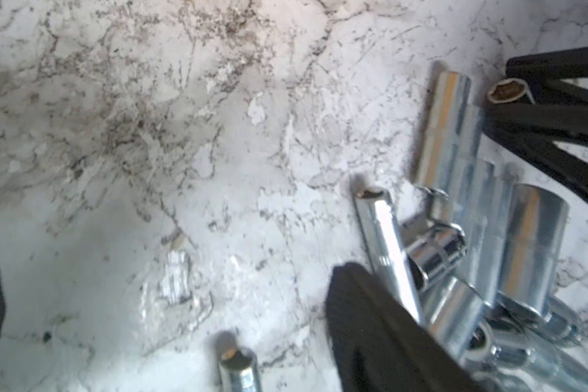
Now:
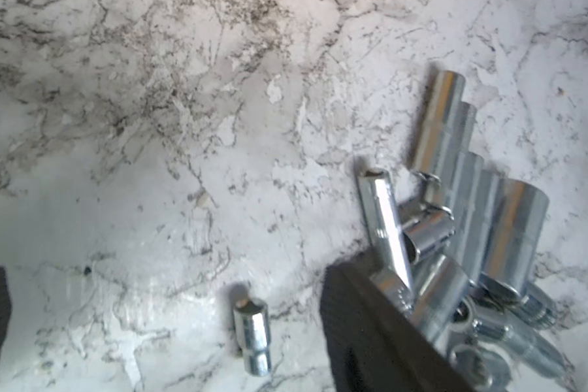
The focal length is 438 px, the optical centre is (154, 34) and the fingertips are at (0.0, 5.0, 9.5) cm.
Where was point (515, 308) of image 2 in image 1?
[537, 327]
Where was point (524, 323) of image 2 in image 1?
[548, 342]
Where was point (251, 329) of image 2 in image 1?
[239, 387]
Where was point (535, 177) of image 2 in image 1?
[551, 180]
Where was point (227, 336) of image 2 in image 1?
out of view
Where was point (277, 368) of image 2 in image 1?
out of view
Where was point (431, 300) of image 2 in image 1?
[443, 330]
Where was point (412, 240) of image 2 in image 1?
[419, 265]
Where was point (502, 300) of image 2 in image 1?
[522, 319]
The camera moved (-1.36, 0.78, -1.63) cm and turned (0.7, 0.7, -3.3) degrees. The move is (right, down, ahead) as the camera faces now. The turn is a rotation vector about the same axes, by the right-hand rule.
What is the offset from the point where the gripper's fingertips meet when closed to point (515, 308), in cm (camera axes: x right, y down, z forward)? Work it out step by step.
Same point in image 1: (537, 327)
Lens distortion: small
Corrected for the turn = (537, 327) rotated by (-0.7, -0.7, 3.3) degrees = (513, 353)
Disparity in y = 353 - 308 = 45 px
Pixels from centre = 353 - 34 = 319 px
Depth = (focal length × move down - pixels from centre × move ahead) / disparity = (438 × 0.78 - 319 × (-1.63)) / 45 = (341.64 - (-519.97)) / 45 = 861.61 / 45 = 19.1 cm
Right of the camera ≈ 15.8 cm
Down from the camera ≈ 11.2 cm
From the fingertips = (right, down, depth) - fingertips = (15.8, 11.2, 19.1) - (0.0, 5.0, 9.5) = (15.8, 6.2, 9.6) cm
Would the fingertips close on that exact spot? no
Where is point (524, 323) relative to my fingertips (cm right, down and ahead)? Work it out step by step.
Same point in image 1: (548, 342)
Lens distortion: small
Corrected for the turn = (548, 342) rotated by (-0.7, -0.7, 3.3) degrees = (523, 369)
Disparity in y = 369 - 323 = 46 px
Pixels from centre = 369 - 34 = 335 px
Depth = (focal length × move down - pixels from centre × move ahead) / disparity = (438 × 0.78 - 335 × (-1.63)) / 46 = (341.64 - (-546.05)) / 46 = 887.69 / 46 = 19.3 cm
Right of the camera ≈ 16.4 cm
Down from the camera ≈ 12.0 cm
From the fingertips = (right, down, depth) - fingertips = (16.4, 12.0, 19.3) - (0.0, 5.0, 9.5) = (16.4, 7.0, 9.8) cm
Would the fingertips close on that exact spot? no
